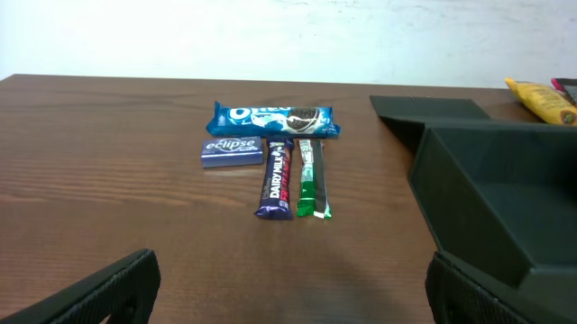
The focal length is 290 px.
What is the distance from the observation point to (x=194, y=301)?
0.802 ft

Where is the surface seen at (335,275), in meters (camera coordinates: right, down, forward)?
(0.041, 0.104, 0.267)

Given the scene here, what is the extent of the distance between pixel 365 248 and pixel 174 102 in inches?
16.52

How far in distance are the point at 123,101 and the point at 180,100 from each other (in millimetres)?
101

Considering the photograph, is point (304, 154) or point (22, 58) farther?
point (22, 58)

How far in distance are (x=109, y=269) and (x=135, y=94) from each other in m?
0.558

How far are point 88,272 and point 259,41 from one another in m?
0.490

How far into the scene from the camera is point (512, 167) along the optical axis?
0.348 m

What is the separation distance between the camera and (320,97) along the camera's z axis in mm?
559

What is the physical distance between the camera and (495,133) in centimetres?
32.3

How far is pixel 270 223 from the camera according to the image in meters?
0.313

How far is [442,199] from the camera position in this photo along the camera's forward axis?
11.56 inches

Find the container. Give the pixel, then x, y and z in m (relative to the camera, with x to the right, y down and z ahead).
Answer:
[505, 180], at (0.266, 0.022, 0.360)

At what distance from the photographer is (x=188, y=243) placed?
291 millimetres

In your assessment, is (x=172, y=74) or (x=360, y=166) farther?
(x=172, y=74)

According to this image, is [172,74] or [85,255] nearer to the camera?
[85,255]

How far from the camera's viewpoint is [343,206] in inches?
13.24

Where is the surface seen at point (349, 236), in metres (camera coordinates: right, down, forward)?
(0.060, 0.076, 0.303)
